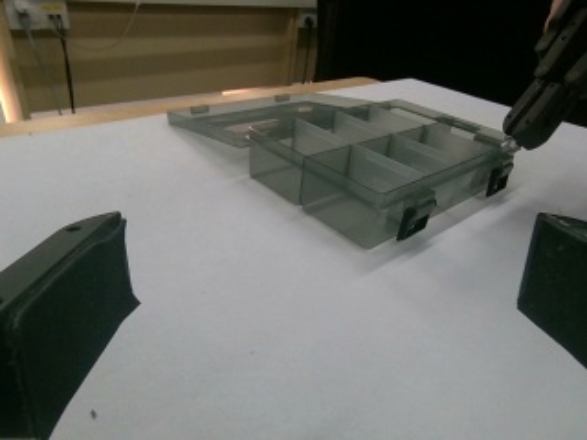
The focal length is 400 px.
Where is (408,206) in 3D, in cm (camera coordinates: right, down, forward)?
(7.0, -0.8, 24.5)

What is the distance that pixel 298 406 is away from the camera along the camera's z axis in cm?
15.9

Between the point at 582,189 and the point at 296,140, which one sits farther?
the point at 582,189

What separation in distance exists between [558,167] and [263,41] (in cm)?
167.8

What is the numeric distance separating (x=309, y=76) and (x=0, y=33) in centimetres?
130.8

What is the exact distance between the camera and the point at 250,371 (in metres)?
0.170

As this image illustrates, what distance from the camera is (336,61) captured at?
1.556 meters

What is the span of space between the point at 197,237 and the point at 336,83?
0.535 m

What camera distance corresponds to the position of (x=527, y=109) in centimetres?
27.0

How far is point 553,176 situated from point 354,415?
1.128 feet

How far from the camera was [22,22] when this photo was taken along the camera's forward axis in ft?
4.071

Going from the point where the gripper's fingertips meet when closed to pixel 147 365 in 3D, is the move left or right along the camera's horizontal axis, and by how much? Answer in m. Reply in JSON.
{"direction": "left", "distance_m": 0.069}

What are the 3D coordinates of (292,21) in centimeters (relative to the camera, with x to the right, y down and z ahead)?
(-0.6, -93.5, 186.4)

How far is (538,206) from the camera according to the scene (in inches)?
13.12

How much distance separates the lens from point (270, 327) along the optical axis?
0.633 feet

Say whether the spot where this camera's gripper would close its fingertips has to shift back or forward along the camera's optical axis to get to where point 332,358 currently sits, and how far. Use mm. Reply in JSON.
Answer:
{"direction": "forward", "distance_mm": 70}

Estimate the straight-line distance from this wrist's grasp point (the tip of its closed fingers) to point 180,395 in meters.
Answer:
0.097

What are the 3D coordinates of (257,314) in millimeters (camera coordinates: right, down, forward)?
(-18, 47, 199)

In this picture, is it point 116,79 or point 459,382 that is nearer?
point 459,382

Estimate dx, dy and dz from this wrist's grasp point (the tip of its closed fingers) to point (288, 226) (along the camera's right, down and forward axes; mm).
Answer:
(-10, 2, 157)

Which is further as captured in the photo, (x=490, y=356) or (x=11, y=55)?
(x=11, y=55)

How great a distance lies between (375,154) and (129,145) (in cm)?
21.8

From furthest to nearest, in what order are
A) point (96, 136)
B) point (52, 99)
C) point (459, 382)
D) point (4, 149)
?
1. point (52, 99)
2. point (96, 136)
3. point (4, 149)
4. point (459, 382)

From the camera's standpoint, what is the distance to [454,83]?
1.191 m

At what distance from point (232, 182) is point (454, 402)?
215 mm

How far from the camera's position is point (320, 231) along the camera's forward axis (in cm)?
26.8

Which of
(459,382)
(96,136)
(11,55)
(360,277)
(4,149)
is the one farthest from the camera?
(11,55)
